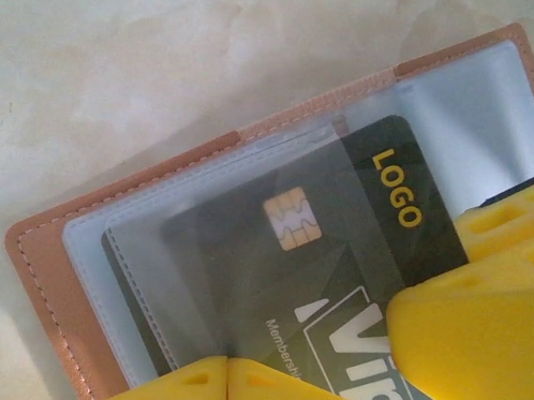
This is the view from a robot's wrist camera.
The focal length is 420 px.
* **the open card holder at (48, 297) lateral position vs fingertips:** left: 0.04 m
